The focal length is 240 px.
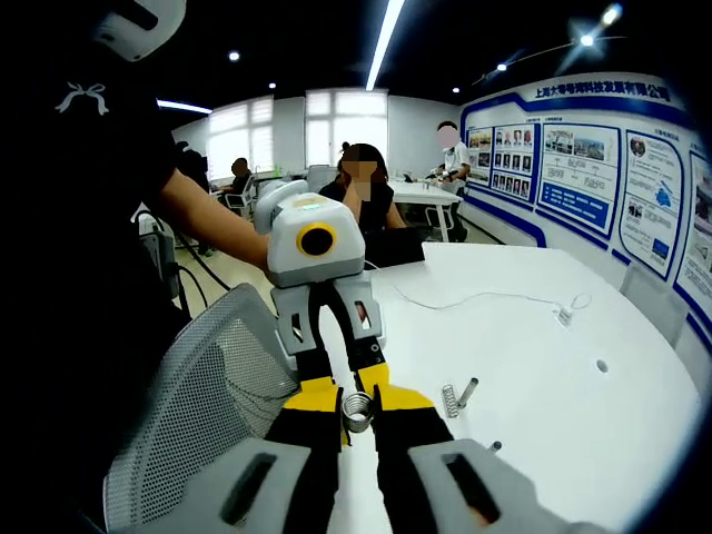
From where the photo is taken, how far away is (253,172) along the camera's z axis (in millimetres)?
4160

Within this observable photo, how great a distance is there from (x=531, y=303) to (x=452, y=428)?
0.430 metres

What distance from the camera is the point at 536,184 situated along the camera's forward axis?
2.113 meters

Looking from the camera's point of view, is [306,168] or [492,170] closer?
[492,170]

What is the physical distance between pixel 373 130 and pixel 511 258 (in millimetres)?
4230

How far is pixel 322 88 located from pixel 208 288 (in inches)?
164.11

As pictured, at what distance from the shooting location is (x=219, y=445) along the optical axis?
0.175m

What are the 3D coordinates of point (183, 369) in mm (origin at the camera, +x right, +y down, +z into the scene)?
(-184, 98, 179)

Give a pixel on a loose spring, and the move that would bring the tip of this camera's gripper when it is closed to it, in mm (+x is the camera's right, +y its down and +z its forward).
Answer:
(450, 397), offset (123, 110, 156)

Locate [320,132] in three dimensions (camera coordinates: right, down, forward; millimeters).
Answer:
(-761, -2795, 3938)

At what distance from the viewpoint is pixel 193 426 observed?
0.521 ft

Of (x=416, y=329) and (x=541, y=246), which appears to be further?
(x=541, y=246)

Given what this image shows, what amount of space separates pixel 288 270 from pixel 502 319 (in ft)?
1.535

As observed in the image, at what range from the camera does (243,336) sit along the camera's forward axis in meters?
0.275

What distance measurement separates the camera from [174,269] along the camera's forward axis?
0.265 meters

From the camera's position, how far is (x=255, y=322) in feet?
0.979

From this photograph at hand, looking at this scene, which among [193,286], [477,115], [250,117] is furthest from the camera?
[250,117]

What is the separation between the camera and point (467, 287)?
0.569m
